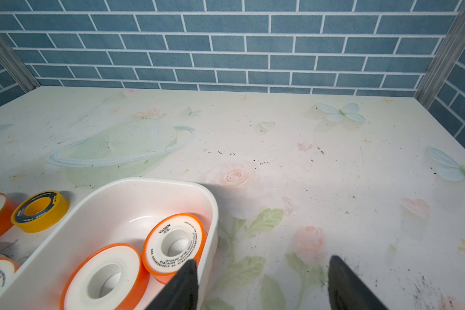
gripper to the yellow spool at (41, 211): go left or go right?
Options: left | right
left
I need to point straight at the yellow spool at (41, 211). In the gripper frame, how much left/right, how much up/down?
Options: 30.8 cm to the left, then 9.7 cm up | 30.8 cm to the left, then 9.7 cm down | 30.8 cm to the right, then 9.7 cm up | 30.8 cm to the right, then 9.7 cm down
30.8 cm to the left, then 9.7 cm down
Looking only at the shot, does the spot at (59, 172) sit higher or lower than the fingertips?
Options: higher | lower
higher
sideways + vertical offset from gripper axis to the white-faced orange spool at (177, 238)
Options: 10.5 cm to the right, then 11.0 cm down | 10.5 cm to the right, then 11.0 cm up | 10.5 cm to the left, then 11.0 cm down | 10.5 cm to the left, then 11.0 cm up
10.5 cm to the left, then 11.0 cm down
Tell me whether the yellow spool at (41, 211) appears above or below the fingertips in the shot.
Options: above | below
above
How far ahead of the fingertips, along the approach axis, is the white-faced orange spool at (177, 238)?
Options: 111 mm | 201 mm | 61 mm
111 mm
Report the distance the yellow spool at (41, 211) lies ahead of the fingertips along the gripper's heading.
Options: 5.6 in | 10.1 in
5.6 in
